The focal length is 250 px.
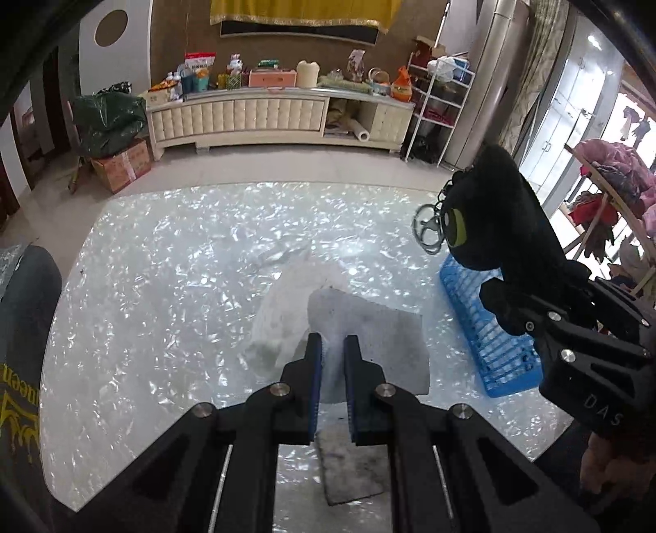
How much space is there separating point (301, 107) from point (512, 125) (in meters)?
1.533

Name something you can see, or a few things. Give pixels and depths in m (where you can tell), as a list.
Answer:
- pearly table (164, 287): 0.280 m
- metal key ring (429, 233)
- plush toy (492, 213): 0.088 m
- white quilted towel (279, 315)
- thin white-grey cloth (377, 336): 0.131 m
- grey covered seat (25, 307)

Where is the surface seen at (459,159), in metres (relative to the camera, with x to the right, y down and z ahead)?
(0.985, -0.884, 1.601)

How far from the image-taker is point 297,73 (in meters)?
1.052

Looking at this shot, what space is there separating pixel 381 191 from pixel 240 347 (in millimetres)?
395

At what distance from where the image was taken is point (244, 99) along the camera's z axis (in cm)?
109.3

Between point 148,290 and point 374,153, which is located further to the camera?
point 374,153

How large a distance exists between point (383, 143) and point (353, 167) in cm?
38.0

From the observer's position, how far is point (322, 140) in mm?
1430

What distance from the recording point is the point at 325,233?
38.4 cm

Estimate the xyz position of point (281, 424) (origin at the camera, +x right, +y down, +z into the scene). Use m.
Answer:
(-0.014, 0.044, 0.064)

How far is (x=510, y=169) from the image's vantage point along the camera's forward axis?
76mm

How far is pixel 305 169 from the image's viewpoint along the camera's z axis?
1274 mm

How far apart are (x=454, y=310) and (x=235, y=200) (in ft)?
1.293

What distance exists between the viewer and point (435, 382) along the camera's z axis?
0.861 feet

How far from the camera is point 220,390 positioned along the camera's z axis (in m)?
0.222

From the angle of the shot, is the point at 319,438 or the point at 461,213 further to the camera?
the point at 319,438
